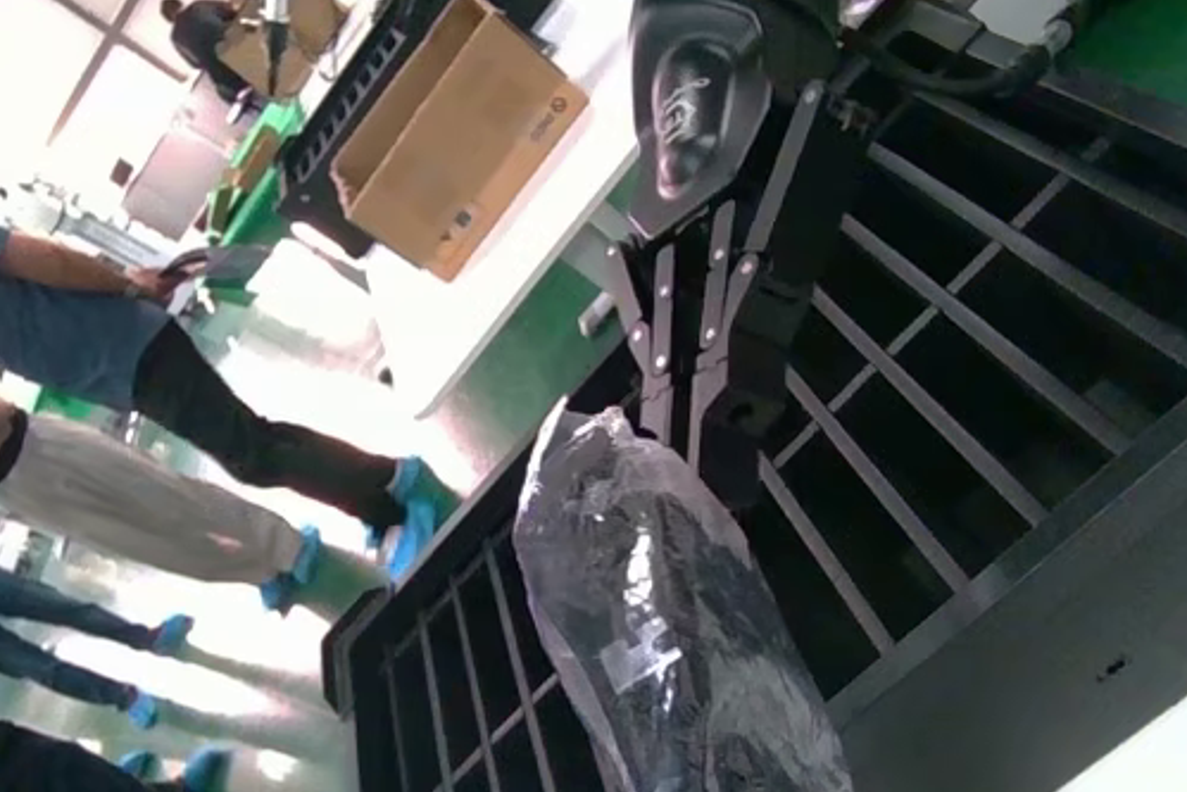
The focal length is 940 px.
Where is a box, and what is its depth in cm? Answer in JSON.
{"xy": [476, 108], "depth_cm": 111.9}
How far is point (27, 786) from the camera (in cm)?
176.9
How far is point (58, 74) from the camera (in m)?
5.649
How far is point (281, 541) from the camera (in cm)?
283.8
